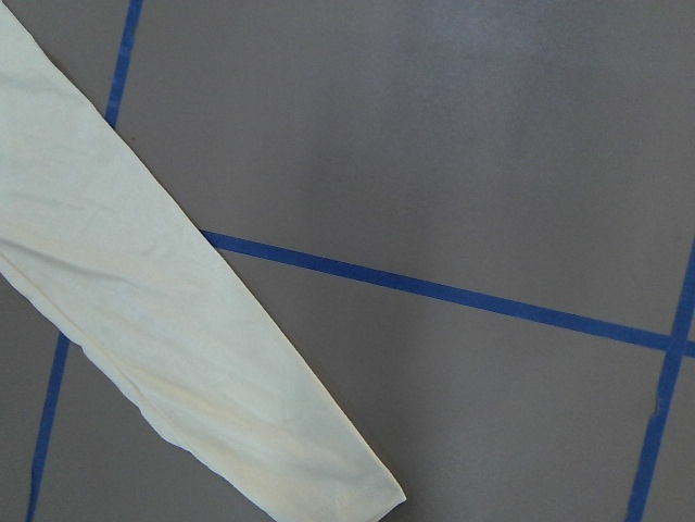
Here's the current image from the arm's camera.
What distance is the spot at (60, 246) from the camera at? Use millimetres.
364 mm from the camera.
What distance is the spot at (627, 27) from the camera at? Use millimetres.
313 mm from the camera.
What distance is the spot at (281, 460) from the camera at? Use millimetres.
341 mm from the camera.
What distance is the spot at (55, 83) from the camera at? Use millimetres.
366 mm from the camera.
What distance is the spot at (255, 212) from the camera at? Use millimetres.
345 mm from the camera.
